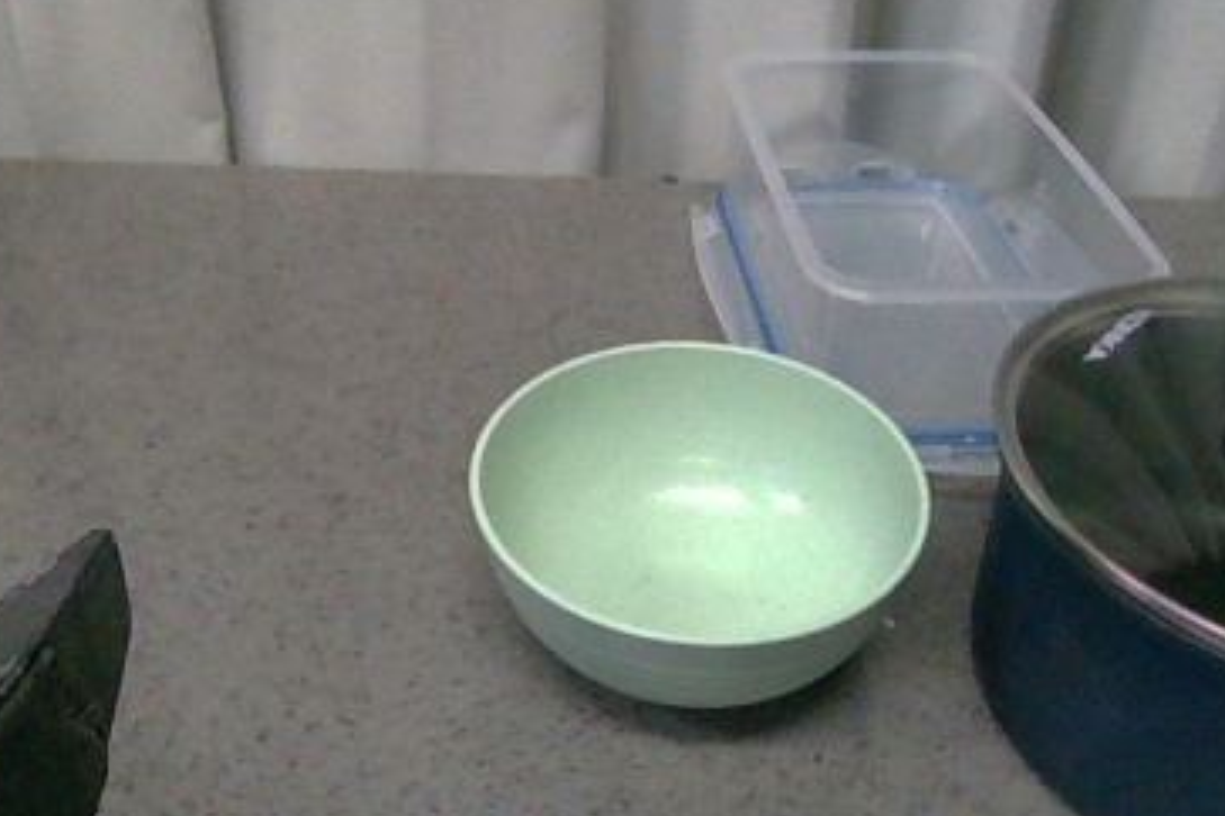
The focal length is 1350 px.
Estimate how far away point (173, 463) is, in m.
0.490
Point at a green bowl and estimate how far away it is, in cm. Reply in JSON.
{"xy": [700, 517], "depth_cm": 44.9}
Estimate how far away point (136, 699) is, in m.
0.395
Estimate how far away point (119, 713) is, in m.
0.391
